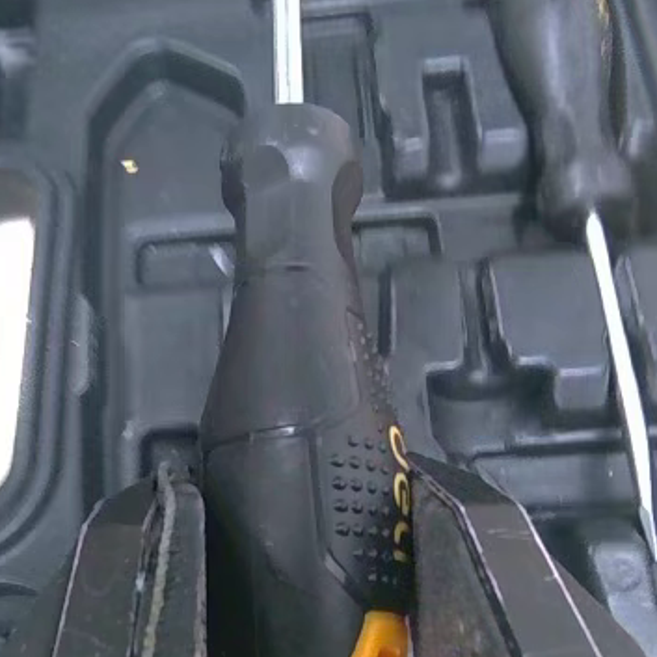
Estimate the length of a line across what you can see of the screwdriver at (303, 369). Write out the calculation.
True size ≈ 2.1 cm
Endpoints: (215, 373), (383, 367)
Size in pixels = √((383 − 215)² + (373 − 367)²) = 168 px
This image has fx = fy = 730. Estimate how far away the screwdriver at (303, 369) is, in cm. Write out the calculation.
Distance = focal length × true size / size in pixels = 730 × 2.1 / 168 = 9.1 cm
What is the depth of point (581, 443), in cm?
14.0
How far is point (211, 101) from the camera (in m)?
0.187
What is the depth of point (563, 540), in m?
0.133
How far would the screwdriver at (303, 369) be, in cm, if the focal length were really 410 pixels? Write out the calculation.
Distance = focal length × true size / size in pixels = 410 × 2.1 / 168 = 5.1 cm
